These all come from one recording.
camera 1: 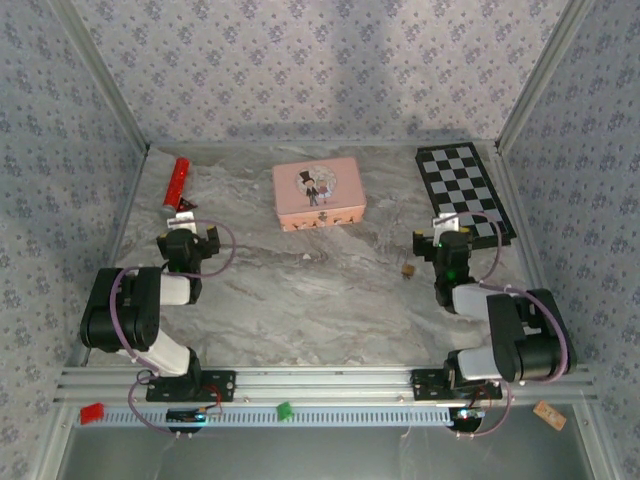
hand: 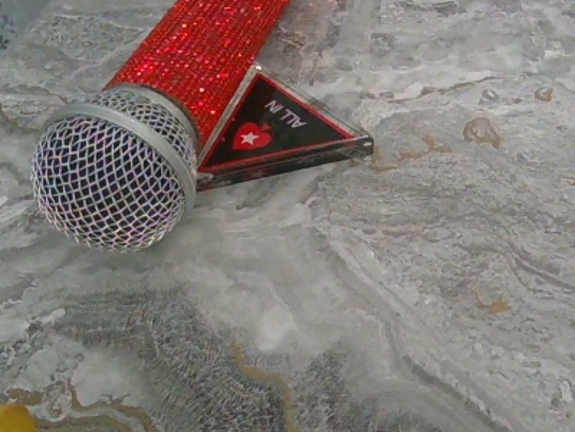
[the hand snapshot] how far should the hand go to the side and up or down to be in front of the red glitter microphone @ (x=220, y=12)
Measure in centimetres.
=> left by 3.4, up by 4.8
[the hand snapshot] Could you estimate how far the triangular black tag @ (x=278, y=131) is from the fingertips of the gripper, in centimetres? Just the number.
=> 13.9
